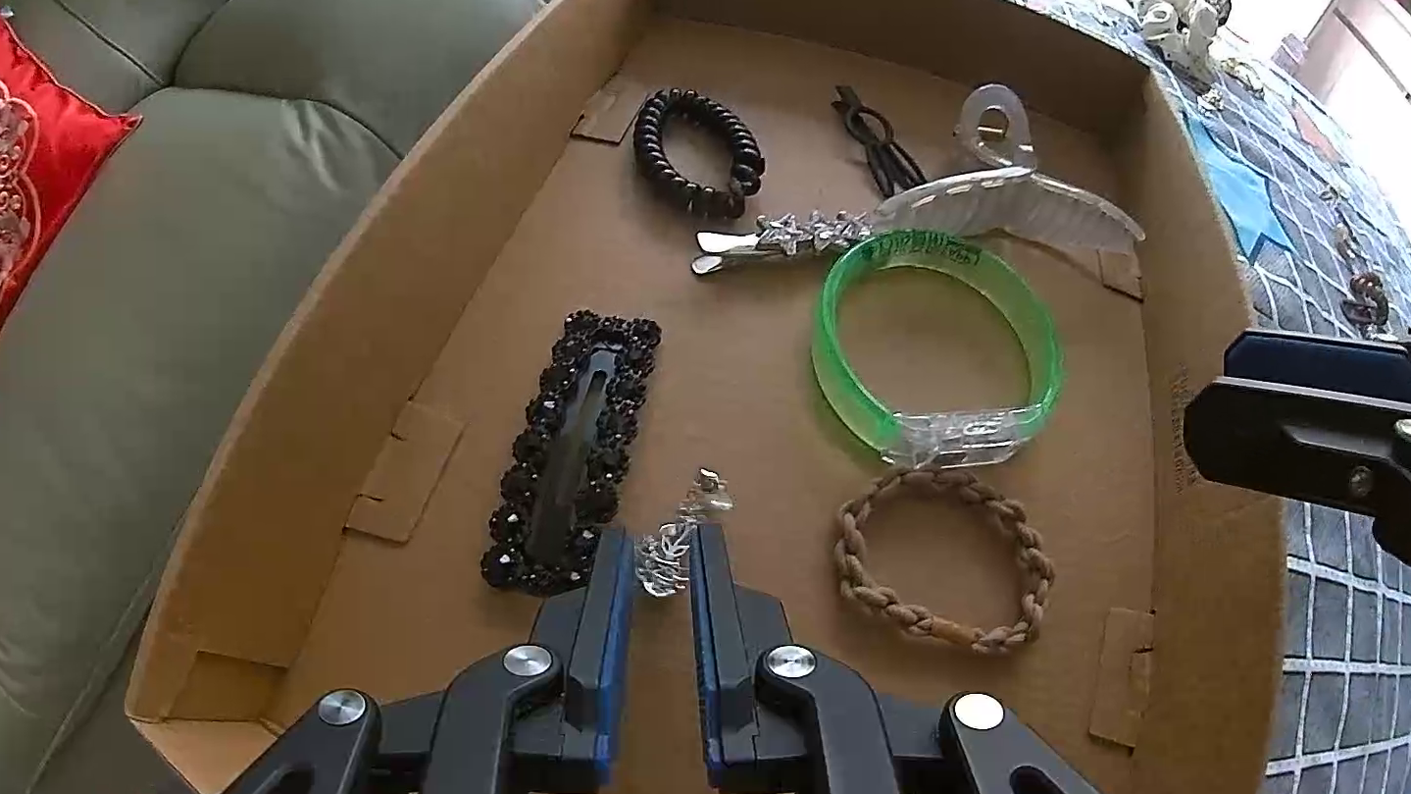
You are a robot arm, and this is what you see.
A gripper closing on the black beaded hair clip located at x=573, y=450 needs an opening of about 29 millimeters.
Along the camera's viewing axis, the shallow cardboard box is 151 millimeters out.
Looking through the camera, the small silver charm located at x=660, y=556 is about 137 millimeters away.
